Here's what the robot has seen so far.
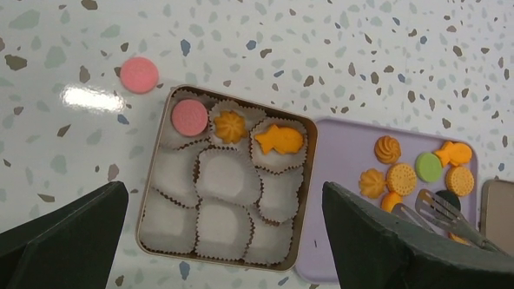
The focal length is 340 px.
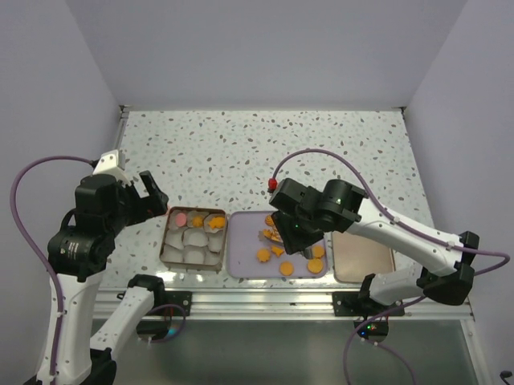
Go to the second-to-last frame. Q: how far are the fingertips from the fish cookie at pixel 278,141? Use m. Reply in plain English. Straight-line range from the fingertips to the fish cookie at pixel 278,141: 0.29 meters.
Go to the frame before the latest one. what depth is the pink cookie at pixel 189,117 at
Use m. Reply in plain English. The distance from the camera to the pink cookie at pixel 189,117 is 0.40 meters.
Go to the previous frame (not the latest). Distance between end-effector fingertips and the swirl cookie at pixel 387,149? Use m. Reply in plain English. The gap between the jaw tips and the swirl cookie at pixel 387,149 is about 0.40 meters.
